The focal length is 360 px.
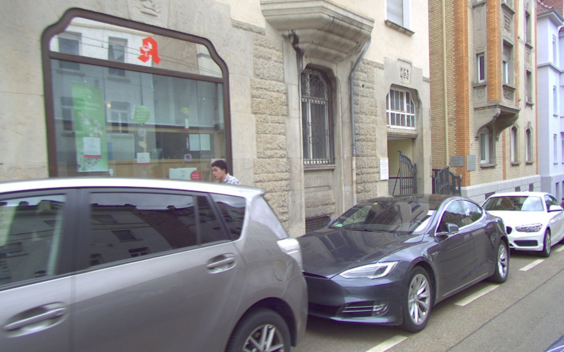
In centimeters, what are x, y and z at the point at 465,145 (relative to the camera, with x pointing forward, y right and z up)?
(1454, 725, 117)

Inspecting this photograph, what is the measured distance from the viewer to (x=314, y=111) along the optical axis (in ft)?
28.9

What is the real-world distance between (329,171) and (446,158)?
8204 millimetres

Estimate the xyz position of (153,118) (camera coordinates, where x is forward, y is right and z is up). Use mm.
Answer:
(6052, -2218, 956)

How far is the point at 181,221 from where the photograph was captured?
12.4 feet

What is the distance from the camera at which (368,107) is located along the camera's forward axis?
9.73 meters

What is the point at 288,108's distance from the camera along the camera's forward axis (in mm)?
7652

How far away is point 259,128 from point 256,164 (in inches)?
27.1

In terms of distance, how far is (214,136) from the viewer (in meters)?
6.83

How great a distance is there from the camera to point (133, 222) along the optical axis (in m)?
3.05

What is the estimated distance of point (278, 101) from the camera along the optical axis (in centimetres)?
748

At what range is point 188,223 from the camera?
3784 mm

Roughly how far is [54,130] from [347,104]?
652 centimetres

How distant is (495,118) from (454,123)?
169 centimetres

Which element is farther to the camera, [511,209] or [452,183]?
[452,183]

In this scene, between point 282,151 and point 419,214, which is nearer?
point 419,214

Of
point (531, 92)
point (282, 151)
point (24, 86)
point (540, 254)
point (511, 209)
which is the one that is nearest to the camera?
point (24, 86)

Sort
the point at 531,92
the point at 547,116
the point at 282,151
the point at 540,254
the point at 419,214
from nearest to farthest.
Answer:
the point at 419,214
the point at 282,151
the point at 540,254
the point at 531,92
the point at 547,116

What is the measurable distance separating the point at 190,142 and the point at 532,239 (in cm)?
746

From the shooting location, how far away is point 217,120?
6.99m

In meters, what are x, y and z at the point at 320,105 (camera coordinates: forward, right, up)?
(8.99, 0.96, 1.69)

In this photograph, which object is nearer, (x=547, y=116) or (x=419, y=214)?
(x=419, y=214)

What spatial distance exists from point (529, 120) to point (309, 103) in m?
17.6
